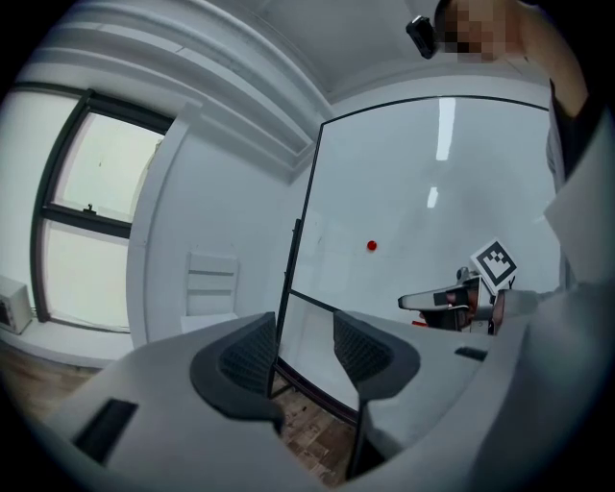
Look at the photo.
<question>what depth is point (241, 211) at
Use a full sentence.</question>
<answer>In camera coordinates, point (241, 211) has a depth of 101.5 centimetres.</answer>
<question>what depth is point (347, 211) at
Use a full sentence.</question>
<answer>In camera coordinates, point (347, 211) has a depth of 52.9 centimetres.</answer>
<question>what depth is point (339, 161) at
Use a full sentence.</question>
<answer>In camera coordinates, point (339, 161) has a depth of 58.7 centimetres.</answer>
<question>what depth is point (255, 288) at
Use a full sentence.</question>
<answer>In camera coordinates, point (255, 288) has a depth of 113.6 centimetres.</answer>
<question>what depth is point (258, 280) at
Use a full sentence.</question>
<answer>In camera coordinates, point (258, 280) has a depth of 115.3 centimetres.</answer>
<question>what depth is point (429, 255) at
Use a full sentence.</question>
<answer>In camera coordinates, point (429, 255) has a depth of 34.3 centimetres.</answer>
